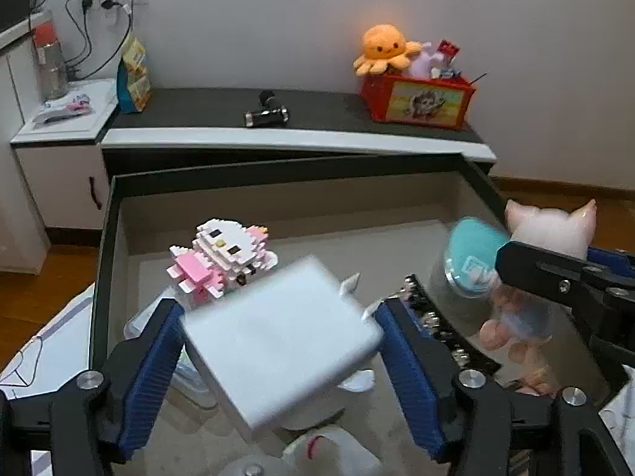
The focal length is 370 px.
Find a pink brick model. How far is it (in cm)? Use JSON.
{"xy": [226, 254], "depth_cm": 18.2}
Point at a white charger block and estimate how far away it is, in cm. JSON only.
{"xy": [273, 344], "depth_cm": 9.5}
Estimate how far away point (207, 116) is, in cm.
104.4
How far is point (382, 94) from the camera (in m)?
1.044
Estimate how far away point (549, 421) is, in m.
0.056
